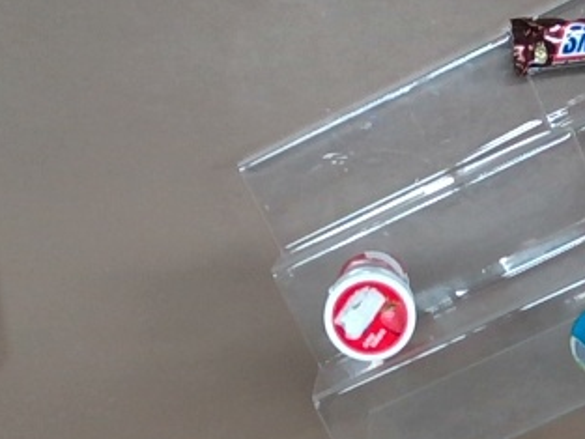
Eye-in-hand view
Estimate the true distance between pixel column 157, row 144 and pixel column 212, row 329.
6.0 in
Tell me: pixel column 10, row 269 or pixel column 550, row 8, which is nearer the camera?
pixel column 550, row 8
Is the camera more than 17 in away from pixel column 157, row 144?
yes
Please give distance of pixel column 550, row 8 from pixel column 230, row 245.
11.9 in
